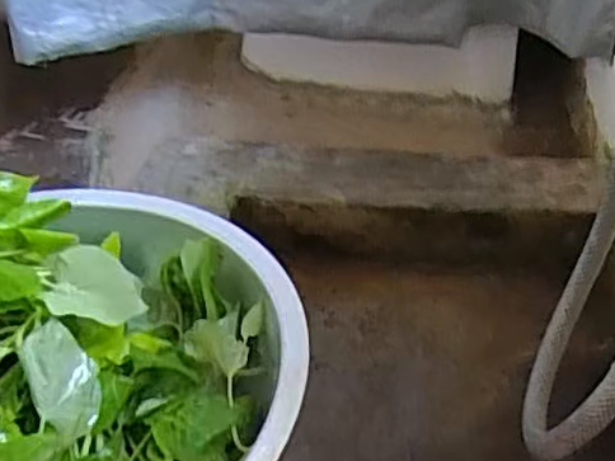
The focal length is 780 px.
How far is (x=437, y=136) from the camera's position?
4.383ft

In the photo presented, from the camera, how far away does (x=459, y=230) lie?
37.89 inches

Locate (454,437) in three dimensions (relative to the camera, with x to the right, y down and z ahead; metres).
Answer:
(0.159, 0.221, 0.832)

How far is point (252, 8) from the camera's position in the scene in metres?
1.124

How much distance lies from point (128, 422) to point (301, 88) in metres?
0.837

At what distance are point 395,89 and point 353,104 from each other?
0.265ft

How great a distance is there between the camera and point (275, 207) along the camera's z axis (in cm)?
96.6

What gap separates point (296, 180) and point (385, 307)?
19.2cm

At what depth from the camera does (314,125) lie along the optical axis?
54.08 inches

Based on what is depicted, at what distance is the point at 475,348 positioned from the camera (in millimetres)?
929

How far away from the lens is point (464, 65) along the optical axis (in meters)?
1.219

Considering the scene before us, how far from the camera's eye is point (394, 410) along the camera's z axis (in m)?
0.865

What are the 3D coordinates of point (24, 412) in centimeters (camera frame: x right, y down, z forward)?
(-20.3, 13.2, 61.4)

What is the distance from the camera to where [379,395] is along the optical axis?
878 millimetres

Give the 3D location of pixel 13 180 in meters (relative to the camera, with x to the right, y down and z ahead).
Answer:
(-0.242, -0.043, 0.693)
